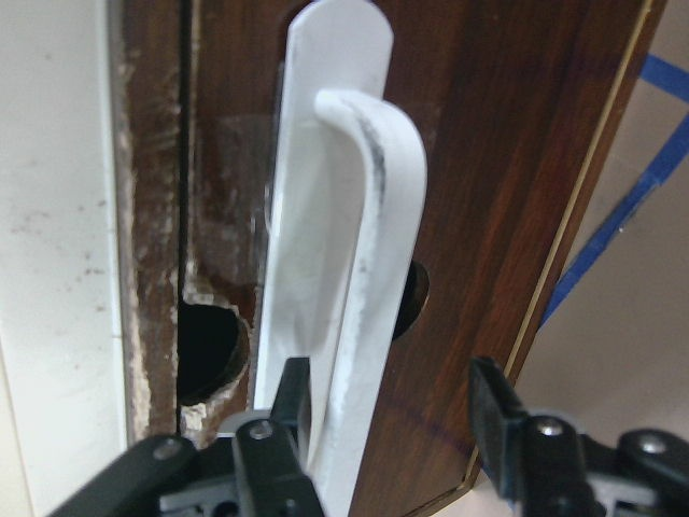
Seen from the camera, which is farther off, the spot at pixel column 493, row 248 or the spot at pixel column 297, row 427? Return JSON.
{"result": "spot at pixel column 493, row 248"}
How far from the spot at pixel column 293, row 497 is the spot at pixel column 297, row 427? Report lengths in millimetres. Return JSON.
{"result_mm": 38}
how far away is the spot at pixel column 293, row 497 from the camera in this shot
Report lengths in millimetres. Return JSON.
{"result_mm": 80}
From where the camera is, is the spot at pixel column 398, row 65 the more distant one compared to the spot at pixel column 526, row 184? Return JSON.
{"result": false}
